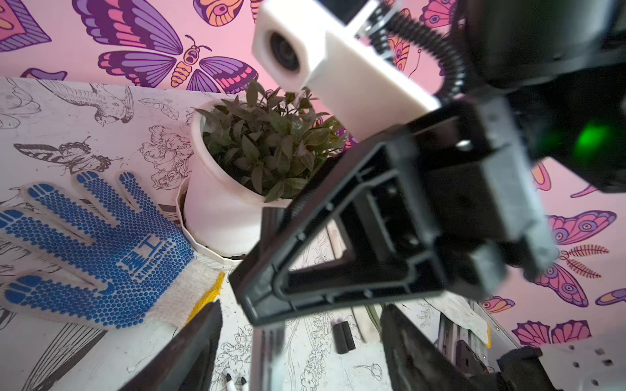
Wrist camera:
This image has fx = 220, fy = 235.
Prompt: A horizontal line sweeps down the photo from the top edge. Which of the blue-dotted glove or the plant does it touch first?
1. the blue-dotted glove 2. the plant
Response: 2. the plant

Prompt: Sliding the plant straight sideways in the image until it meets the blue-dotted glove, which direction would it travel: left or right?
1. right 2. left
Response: 2. left

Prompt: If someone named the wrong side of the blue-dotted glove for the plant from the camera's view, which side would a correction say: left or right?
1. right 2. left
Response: 1. right

